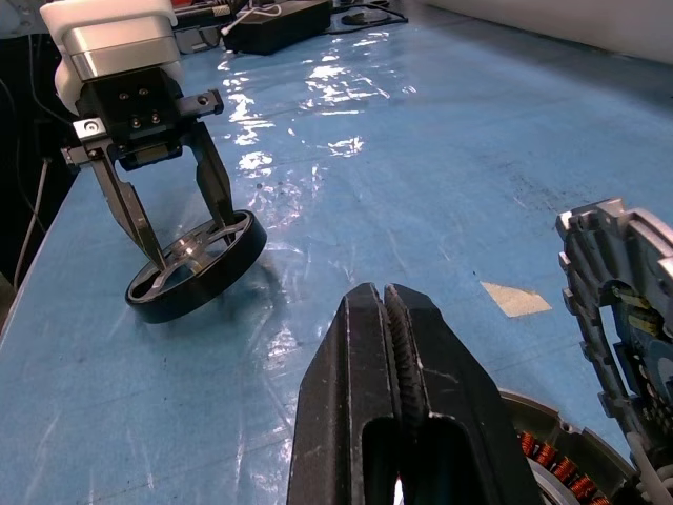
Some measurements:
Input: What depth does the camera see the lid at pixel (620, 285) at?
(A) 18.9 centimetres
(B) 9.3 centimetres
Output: B
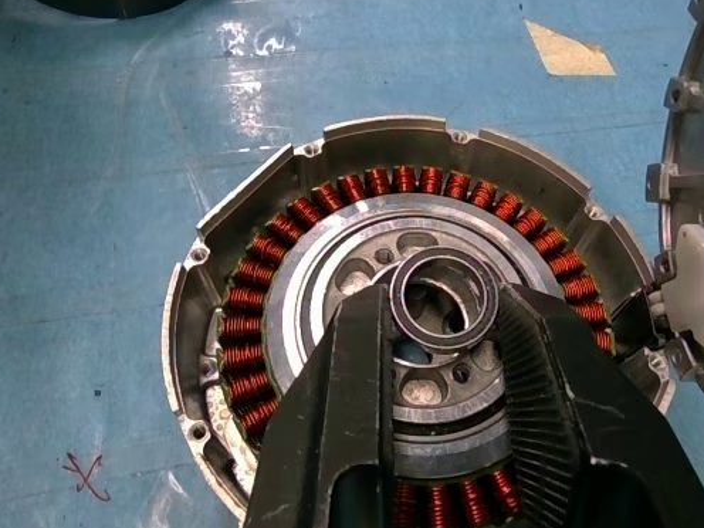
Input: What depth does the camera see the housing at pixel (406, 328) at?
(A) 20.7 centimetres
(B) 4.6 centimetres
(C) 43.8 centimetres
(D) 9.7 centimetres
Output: D
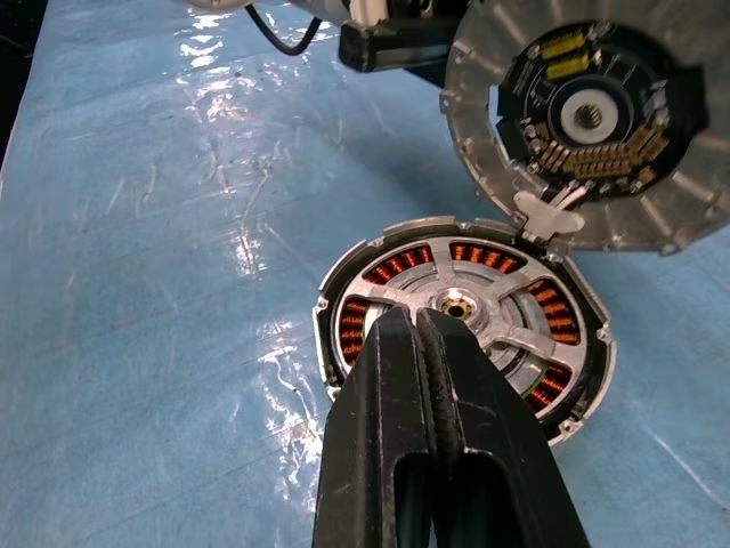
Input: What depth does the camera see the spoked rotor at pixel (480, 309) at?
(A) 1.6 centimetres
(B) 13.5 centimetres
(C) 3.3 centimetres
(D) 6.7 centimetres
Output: B
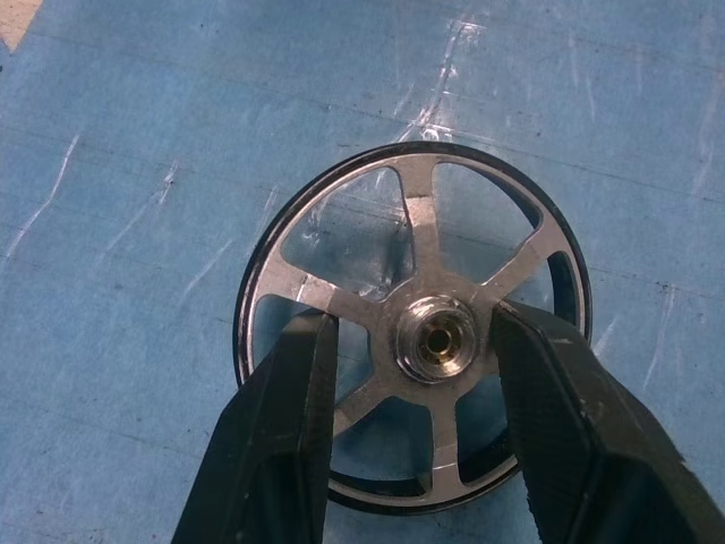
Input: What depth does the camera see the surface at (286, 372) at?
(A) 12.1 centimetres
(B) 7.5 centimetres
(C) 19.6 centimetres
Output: B
